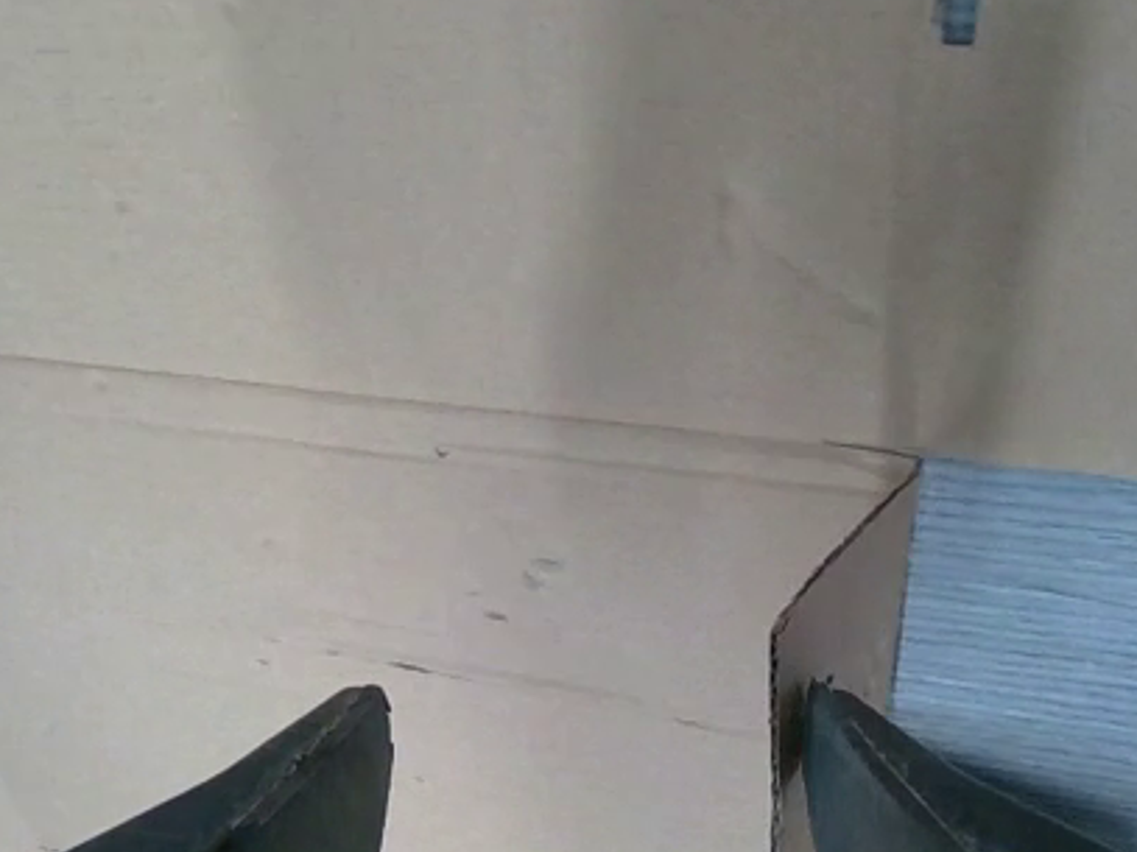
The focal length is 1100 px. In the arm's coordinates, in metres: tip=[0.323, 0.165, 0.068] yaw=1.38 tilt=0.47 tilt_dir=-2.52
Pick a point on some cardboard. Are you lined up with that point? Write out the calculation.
Cardboard: at (426, 308)
Where the gripper would land: (701, 514)
Gap right in the picture ≈ -0.050 m
Gap up in the picture ≈ 0.033 m
Picture right, in the arm's axes = (cos(yaw), sin(yaw)) = (cos(1.38), sin(1.38)) = (0.190, 0.982)
Picture up, in the arm's axes = (-sin(yaw), cos(yaw)) = (-0.982, 0.190)
Move = gap right · picture right + gap up · picture up = -0.050 · (0.190, 0.982) + 0.033 · (-0.982, 0.190) = (-0.042, -0.043) m
New position = tip + move = (0.323, 0.165) + (-0.042, -0.043) = (0.281, 0.122) m
Length of the move = √((-0.042)² + (-0.043)²) = 0.060 m
Lined up (within 0.02 m)? 0.060 ≥ 0.02, so no
